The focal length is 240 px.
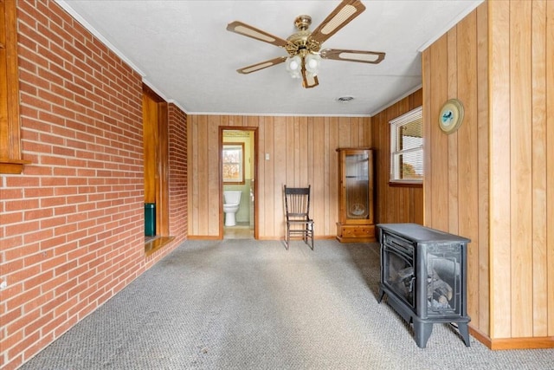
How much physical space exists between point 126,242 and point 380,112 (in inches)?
156

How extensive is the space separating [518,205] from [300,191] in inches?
108

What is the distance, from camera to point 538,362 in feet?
4.38

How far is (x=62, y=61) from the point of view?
1.58 meters

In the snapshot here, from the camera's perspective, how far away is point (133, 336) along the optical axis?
1.56 m

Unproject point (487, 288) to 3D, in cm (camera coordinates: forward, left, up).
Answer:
(145, -128, -63)

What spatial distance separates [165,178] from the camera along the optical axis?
339 cm

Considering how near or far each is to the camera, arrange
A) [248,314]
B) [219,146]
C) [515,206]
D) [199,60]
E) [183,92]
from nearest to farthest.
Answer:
[515,206], [248,314], [199,60], [183,92], [219,146]

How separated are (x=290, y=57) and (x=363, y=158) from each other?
264 cm

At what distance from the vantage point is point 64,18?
1.59 m

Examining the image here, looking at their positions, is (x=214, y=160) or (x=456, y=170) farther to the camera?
(x=214, y=160)

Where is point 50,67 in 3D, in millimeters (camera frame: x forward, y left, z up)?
(1491, 1413, 735)

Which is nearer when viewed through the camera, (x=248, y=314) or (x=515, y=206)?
(x=515, y=206)

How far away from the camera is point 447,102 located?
174 cm

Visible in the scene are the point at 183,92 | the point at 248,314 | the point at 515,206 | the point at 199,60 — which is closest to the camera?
the point at 515,206

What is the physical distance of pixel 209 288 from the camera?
225 centimetres

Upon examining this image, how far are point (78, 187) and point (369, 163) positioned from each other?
3.70 meters

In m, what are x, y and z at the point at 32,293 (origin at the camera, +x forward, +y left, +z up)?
(1.36, 1.39, -0.62)

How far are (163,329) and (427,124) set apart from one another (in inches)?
99.0

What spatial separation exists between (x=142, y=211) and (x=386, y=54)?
2.88 meters

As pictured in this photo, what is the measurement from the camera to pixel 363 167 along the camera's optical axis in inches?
155

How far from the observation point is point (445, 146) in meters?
1.77
